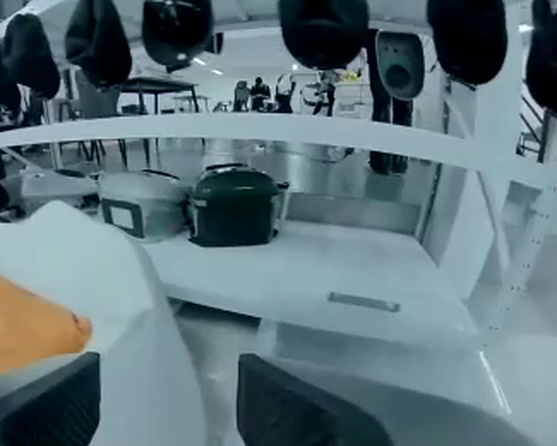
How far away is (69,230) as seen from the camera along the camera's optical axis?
15.83 inches

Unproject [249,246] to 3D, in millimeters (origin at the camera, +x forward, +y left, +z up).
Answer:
(932, 100, -82)

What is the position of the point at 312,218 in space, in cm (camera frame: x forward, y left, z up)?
(120.8, -15.2, 1.9)

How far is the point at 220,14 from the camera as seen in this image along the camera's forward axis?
0.82m

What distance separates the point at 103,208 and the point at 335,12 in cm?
95.6

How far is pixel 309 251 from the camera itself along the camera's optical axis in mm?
953

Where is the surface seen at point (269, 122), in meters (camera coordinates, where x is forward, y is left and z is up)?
(0.505, 0.009, 0.195)

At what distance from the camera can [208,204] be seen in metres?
0.82

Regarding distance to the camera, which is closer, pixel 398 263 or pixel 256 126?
pixel 256 126

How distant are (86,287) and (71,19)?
1.924 feet

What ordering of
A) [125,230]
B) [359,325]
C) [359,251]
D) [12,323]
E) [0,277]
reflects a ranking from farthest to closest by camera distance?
1. [359,251]
2. [125,230]
3. [359,325]
4. [0,277]
5. [12,323]

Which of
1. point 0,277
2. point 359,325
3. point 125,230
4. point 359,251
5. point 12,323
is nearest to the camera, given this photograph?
point 12,323

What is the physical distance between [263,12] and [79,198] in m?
1.17

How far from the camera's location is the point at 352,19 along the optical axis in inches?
14.70

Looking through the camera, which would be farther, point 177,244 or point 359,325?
point 177,244

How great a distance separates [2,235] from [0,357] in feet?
1.24

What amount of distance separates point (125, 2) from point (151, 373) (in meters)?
0.91

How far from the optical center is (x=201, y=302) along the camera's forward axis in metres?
0.68

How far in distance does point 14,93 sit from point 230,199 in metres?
0.80

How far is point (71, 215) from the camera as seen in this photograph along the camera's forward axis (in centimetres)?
42.2

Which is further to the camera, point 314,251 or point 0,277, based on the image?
point 314,251

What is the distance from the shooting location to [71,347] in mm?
293

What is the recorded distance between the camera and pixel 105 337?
0.32 m
